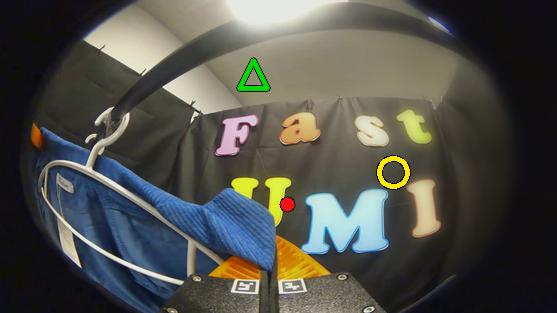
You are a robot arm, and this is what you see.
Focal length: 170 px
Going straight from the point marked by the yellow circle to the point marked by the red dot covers 51.3 centimetres.
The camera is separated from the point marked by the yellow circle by 58.6 centimetres.
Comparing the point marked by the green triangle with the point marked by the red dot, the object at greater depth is the point marked by the green triangle.
